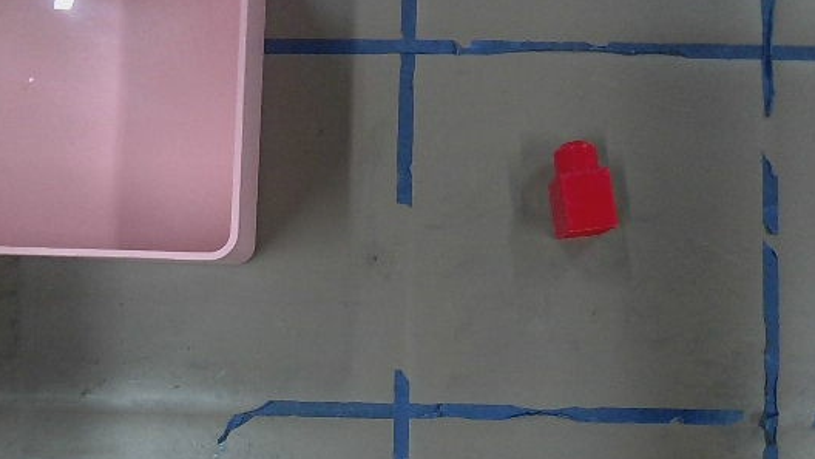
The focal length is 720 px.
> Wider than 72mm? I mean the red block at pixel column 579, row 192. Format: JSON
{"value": false}
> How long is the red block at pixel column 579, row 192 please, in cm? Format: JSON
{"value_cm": 6.3}
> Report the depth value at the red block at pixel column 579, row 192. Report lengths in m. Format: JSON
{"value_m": 0.436}
